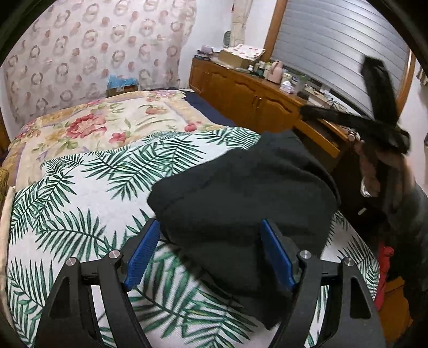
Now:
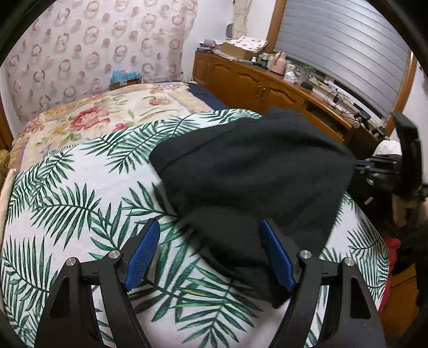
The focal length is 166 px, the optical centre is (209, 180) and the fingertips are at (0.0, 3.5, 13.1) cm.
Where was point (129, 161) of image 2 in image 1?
[130, 187]
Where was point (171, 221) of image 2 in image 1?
[174, 249]
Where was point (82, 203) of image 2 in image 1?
[87, 230]
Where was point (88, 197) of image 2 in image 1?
[93, 224]
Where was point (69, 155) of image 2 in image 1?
[70, 176]
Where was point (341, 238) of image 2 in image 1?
[332, 256]
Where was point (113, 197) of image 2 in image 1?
[118, 225]
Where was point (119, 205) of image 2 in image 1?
[124, 234]
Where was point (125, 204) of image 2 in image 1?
[129, 232]
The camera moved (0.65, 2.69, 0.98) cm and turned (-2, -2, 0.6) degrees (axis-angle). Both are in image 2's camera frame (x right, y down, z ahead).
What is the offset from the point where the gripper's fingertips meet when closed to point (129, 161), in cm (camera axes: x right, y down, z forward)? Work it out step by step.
Same point in image 1: (130, 187)
Lens distortion: too large to triangulate
Depth by eye ≈ 19.0 cm
Right of the camera ≈ -10.1 cm
Down from the camera ≈ -2.5 cm
From the fingertips = (right, down, depth) - fingertips = (-10.1, -2.5, 19.0) - (0.0, 3.5, 13.1) = (-10.1, -6.0, 5.9) cm
Between the fingers? no
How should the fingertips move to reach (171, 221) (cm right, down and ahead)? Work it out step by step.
Same point in image 1: (174, 249)
Lens distortion: too large to triangulate
Depth by eye ≈ 14.7 cm
Right of the camera ≈ -3.5 cm
Down from the camera ≈ 3.7 cm
From the fingertips = (right, down, depth) - fingertips = (-3.5, 3.7, 14.7) - (0.0, 3.5, 13.1) = (-3.5, 0.2, 1.6) cm
Between the fingers? no
